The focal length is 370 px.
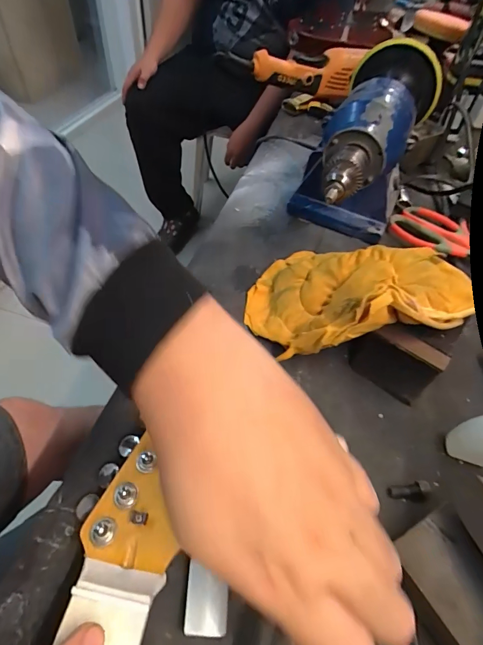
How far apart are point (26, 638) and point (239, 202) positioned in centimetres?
46.9

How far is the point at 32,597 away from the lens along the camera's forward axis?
22.5 cm

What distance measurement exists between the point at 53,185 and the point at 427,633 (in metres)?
0.332

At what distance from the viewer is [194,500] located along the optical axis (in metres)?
0.158

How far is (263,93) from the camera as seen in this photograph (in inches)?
46.21

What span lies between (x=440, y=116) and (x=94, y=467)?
2.517 ft

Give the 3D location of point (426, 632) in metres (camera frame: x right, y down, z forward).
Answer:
(0.113, 0.189, 0.226)

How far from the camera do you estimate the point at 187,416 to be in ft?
0.532

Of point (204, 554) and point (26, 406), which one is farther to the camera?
point (26, 406)

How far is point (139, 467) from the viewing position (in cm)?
25.2

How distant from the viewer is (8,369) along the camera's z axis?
52.07 inches

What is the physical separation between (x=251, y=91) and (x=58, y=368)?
1167mm

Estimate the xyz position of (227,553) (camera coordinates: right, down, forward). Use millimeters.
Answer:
(-6, 95, 152)

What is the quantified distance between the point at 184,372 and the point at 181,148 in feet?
4.796

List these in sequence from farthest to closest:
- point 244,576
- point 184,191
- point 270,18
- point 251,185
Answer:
point 184,191 > point 270,18 > point 251,185 > point 244,576

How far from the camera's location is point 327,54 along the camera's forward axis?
67.8 cm

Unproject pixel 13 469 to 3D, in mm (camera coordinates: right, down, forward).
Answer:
(-326, 210, 528)

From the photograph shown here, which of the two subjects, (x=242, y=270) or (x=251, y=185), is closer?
(x=242, y=270)

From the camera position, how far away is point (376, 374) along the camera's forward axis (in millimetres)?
332

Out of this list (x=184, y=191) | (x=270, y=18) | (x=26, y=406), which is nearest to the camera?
(x=26, y=406)

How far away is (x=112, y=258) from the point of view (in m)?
0.163

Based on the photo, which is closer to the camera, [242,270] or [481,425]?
[481,425]

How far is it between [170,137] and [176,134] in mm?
26
